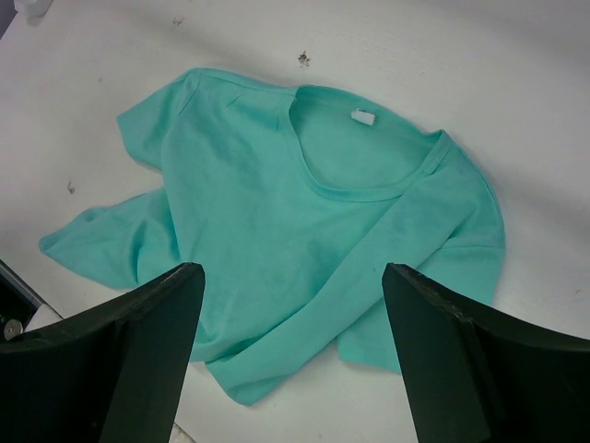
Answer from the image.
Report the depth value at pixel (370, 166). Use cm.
39.9 centimeters
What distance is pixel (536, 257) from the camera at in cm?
34.6 centimeters
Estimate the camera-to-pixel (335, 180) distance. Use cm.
40.6 centimeters
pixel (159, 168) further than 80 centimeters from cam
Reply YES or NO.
NO
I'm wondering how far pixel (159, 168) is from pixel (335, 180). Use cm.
22.4 centimeters
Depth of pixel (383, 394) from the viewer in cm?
35.9 centimeters
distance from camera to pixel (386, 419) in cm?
35.4 centimeters
